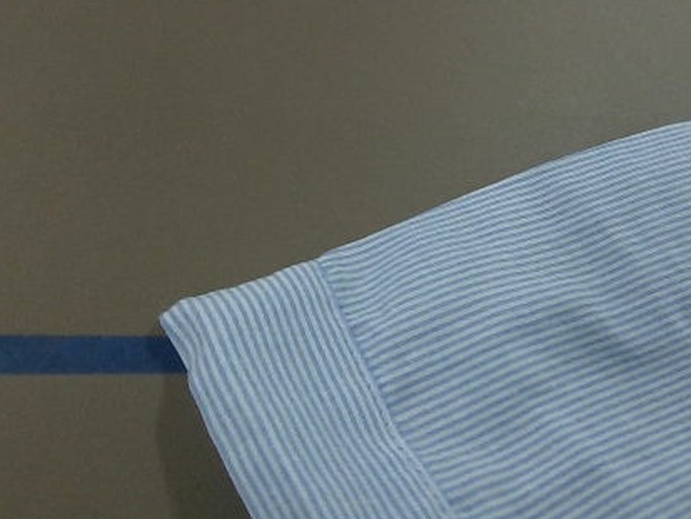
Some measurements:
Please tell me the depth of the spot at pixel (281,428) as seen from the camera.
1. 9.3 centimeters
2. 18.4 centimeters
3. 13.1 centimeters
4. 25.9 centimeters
2. 18.4 centimeters
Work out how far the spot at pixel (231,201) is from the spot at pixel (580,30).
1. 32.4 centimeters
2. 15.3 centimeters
2. 15.3 centimeters
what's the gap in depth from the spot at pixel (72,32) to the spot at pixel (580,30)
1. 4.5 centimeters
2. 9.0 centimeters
1. 4.5 centimeters
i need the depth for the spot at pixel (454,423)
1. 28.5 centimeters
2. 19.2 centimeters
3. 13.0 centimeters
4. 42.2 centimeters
2. 19.2 centimeters
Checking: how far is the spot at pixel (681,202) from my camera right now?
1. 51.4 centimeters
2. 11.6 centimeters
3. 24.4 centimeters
3. 24.4 centimeters
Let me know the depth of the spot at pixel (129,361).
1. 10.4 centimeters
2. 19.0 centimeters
2. 19.0 centimeters
